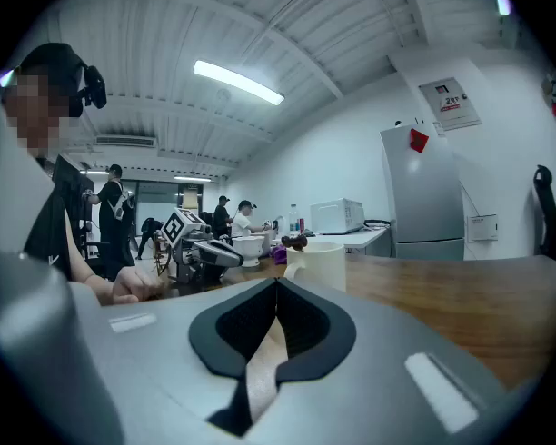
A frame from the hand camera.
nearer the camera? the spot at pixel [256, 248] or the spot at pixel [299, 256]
the spot at pixel [299, 256]

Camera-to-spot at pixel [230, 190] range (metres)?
~4.28m

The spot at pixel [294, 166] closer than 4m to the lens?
yep

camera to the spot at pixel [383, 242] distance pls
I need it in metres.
~1.15m

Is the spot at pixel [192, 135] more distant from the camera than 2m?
yep

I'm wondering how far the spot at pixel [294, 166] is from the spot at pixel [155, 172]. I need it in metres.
~4.46m

